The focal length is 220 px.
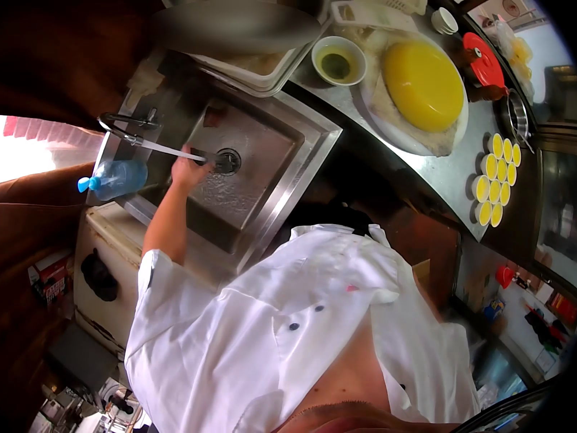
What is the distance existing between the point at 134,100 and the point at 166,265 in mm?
470

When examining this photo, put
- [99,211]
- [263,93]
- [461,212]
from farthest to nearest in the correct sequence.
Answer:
[461,212] > [99,211] > [263,93]

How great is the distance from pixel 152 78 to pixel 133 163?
0.270 meters

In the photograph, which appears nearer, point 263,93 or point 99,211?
point 263,93

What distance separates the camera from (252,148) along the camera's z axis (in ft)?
2.861

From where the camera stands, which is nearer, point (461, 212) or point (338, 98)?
point (338, 98)

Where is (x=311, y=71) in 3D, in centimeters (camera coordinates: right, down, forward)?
(8.1, -43.3, 56.2)

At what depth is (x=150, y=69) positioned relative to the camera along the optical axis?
0.421 m

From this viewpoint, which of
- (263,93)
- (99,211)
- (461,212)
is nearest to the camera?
(263,93)

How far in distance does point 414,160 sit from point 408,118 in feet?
0.562

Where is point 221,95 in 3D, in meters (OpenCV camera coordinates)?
(-0.266, -0.497, 0.776)

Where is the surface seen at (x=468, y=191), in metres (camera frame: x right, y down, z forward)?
(0.786, -0.095, 0.716)

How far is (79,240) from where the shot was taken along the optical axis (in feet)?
1.690

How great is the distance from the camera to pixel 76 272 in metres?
0.535

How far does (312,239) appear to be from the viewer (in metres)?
0.447

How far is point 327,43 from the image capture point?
45.6 centimetres

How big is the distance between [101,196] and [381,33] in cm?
98.0

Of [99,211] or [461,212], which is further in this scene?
[461,212]

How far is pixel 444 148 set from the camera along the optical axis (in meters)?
0.596

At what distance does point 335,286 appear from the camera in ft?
1.057

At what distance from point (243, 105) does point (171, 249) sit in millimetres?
654

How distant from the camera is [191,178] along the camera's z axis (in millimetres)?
552

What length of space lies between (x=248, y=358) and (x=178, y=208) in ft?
1.329
